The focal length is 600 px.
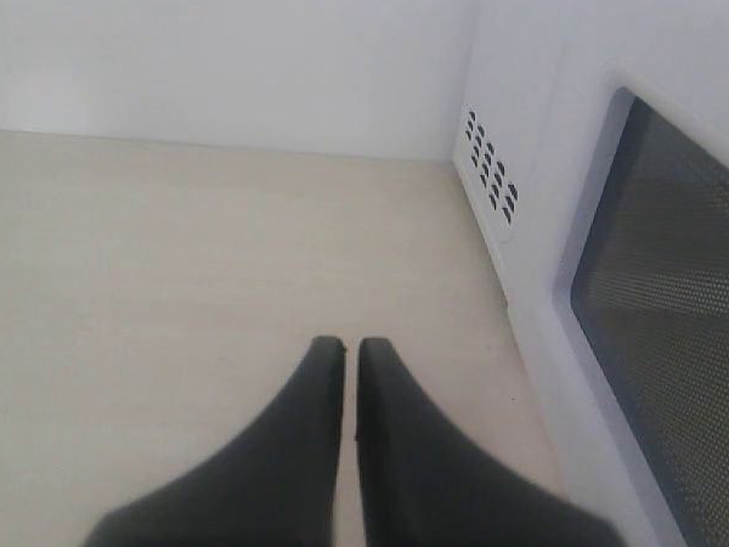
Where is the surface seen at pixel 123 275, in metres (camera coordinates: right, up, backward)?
(-0.182, -0.001, -0.453)

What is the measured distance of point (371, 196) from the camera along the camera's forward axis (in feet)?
1.933

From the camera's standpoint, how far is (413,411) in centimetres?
8.8

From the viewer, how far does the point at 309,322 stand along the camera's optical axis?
1.394 ft

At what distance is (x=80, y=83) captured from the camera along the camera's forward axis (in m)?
0.604

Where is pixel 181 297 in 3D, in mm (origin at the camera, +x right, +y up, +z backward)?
(-133, -17, -437)

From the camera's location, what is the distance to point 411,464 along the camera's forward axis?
72 millimetres

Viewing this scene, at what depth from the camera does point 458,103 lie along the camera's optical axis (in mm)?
626

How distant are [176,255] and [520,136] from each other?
0.921 feet

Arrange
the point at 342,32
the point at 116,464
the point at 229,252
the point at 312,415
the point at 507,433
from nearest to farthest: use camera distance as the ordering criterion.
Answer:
1. the point at 312,415
2. the point at 116,464
3. the point at 507,433
4. the point at 229,252
5. the point at 342,32

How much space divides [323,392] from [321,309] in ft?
1.133

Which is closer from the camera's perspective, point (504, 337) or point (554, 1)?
point (554, 1)

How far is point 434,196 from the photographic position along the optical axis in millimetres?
600

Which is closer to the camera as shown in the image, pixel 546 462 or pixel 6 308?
pixel 546 462

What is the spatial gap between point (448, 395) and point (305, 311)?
0.121 metres

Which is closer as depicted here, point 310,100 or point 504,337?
point 504,337

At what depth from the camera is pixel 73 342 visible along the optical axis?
0.391m

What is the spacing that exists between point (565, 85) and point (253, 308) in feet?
0.836

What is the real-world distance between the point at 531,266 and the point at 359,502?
0.186 meters

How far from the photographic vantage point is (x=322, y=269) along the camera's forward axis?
47.9 centimetres

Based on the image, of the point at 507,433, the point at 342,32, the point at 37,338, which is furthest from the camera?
the point at 342,32

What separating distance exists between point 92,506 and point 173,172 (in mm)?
374

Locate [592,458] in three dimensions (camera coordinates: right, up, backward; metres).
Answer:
(0.118, -0.096, -0.319)
